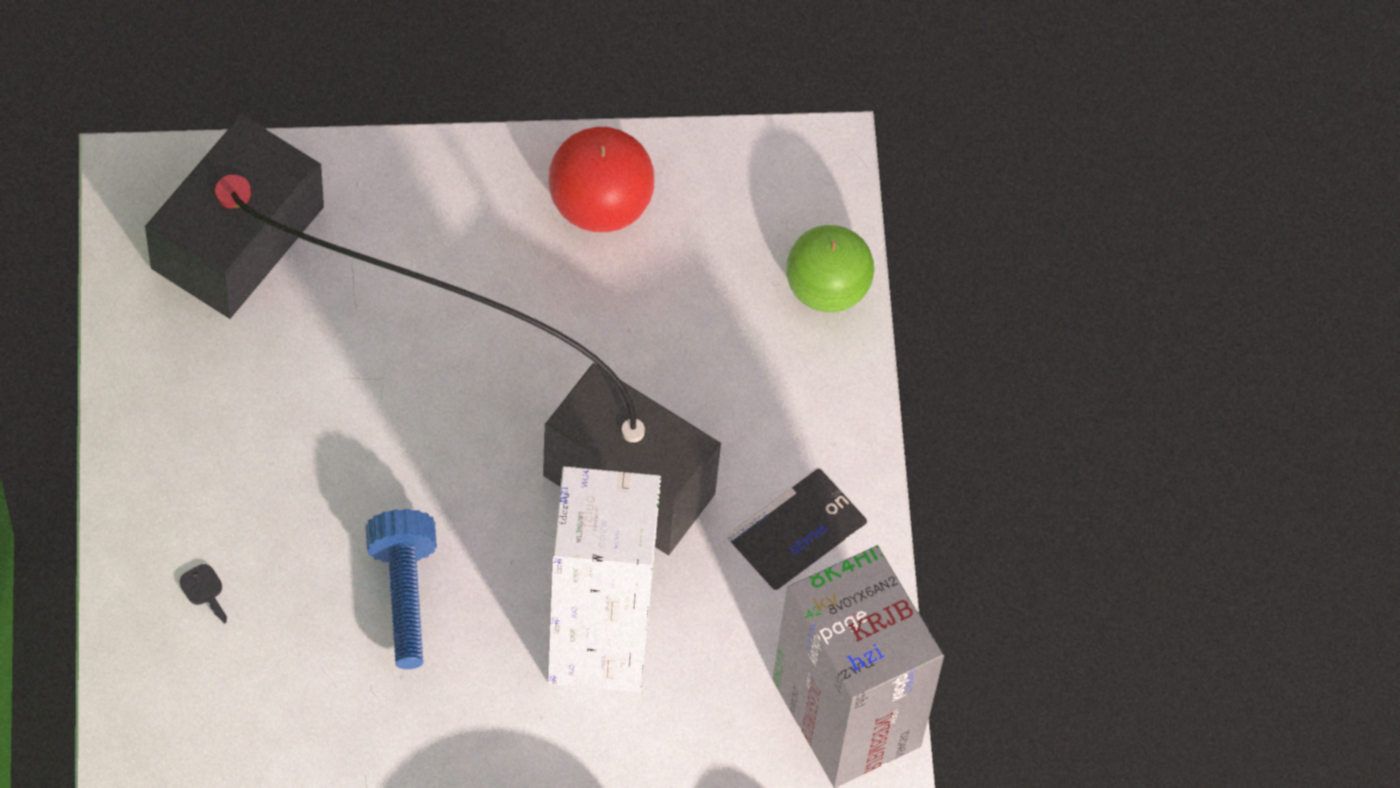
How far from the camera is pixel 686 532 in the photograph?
2.948 m

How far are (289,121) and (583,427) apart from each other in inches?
42.78

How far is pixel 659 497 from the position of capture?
2.871 metres

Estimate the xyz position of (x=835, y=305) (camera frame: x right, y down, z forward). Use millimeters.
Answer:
(96, -63, 3001)

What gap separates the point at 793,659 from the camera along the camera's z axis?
2.826m

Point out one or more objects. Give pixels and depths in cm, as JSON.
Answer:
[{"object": "key", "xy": [203, 588], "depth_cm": 291.0}, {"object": "box", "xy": [856, 666], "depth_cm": 273.9}]

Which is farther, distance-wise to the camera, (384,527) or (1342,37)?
(1342,37)

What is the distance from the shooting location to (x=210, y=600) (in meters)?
2.907

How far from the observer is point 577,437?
288.5 centimetres

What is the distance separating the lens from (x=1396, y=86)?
397.0cm

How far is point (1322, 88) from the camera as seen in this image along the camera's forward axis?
3965mm

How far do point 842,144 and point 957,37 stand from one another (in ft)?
2.943

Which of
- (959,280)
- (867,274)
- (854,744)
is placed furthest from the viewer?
(959,280)

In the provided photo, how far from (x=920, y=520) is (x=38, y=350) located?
799mm

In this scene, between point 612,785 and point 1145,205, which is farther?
point 1145,205

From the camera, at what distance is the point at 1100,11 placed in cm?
399.2

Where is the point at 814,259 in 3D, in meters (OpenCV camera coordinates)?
(0.081, -0.095, 2.990)

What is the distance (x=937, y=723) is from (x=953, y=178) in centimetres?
54.2
